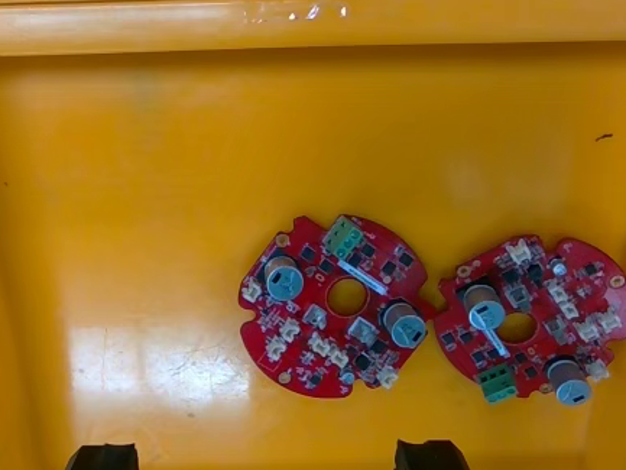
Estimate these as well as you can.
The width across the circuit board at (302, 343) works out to 89 millimeters.
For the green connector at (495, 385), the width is 16 millimeters.
